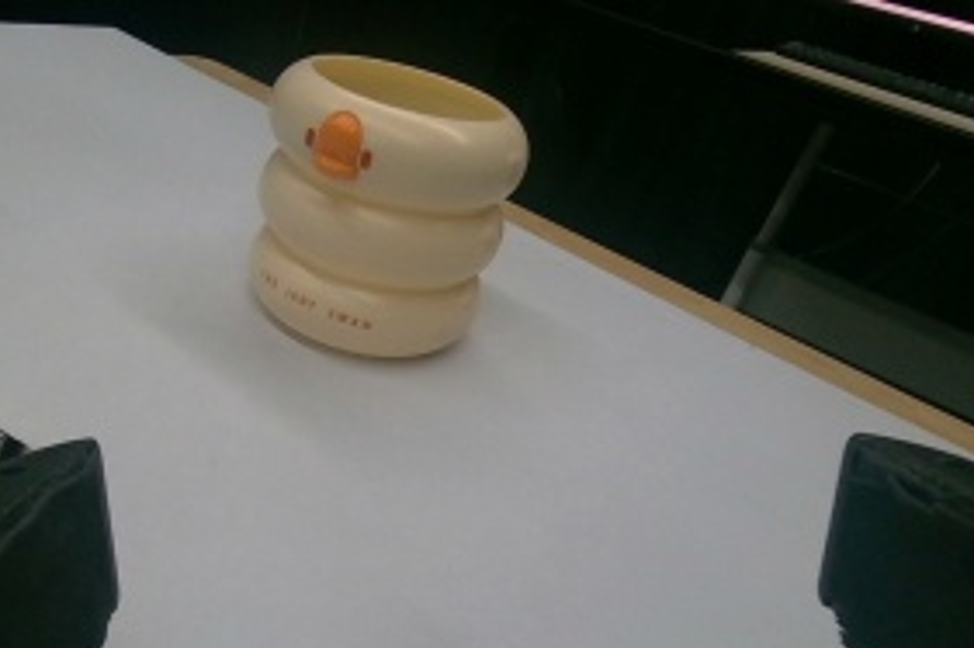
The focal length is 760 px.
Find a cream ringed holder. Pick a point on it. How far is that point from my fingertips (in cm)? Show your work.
Where the fingertips would meet: pixel (460, 459), depth ≈ 11.2 cm
Cream ringed holder: pixel (410, 140), depth ≈ 25.9 cm
Forward = object depth − fingertip depth = 25.9 − 11.2 = 14.7 cm
Right of the fingertips ≈ -0.5 cm
Down from the fingertips ≈ -10.1 cm
Distance = √(forward² + right² + down²) = √(14.7² + (-0.5)² + (-10.1)²) = 17.8 cm
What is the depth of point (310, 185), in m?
0.280
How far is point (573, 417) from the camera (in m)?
0.320
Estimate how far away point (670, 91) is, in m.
1.694
